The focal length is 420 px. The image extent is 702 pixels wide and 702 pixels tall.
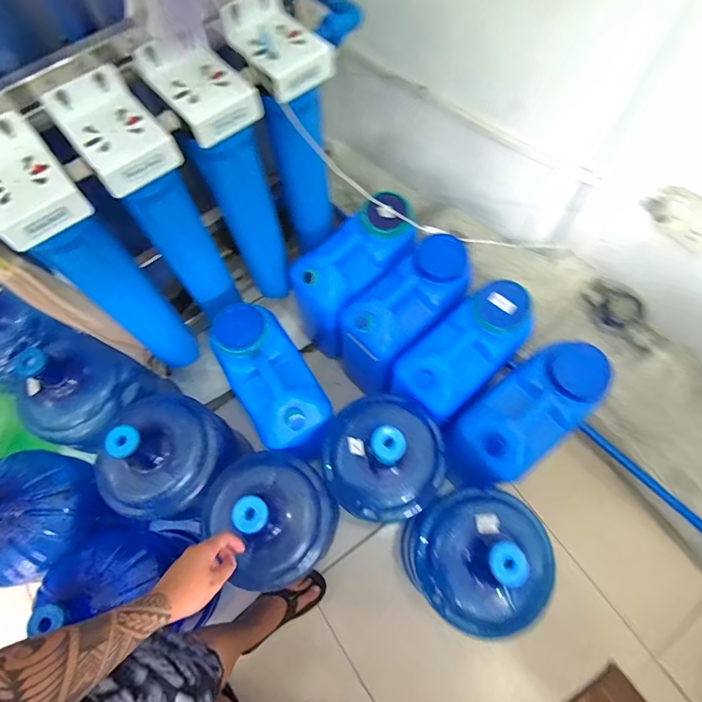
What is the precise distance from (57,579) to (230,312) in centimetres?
55.8

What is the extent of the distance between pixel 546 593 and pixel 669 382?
598 mm

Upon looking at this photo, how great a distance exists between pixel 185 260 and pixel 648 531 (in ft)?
4.106

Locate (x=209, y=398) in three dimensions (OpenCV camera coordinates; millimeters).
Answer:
(-409, 136, 1204)

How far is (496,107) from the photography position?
3.024 ft

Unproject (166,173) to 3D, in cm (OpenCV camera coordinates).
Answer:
(-28.2, -27.1, 63.7)

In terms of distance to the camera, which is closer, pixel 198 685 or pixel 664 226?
pixel 198 685

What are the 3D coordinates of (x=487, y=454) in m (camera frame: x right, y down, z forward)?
(0.264, 0.200, 0.804)

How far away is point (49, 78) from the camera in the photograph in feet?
1.992

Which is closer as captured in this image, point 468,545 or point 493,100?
point 468,545

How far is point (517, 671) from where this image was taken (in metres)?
0.948

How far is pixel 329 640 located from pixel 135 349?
0.843 m

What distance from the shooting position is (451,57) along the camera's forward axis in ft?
2.988

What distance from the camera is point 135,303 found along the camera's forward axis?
40.91 inches

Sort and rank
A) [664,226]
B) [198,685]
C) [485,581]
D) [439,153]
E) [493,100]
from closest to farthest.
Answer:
[198,685] → [485,581] → [664,226] → [493,100] → [439,153]

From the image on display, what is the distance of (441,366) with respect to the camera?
857mm

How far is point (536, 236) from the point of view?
43.37 inches

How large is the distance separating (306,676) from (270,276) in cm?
97.0

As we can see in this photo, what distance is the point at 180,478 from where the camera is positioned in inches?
31.67

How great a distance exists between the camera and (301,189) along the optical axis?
3.033 feet

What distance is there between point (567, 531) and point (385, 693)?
0.580m

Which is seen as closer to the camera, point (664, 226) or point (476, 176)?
point (664, 226)

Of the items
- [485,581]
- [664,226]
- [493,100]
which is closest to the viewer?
[485,581]
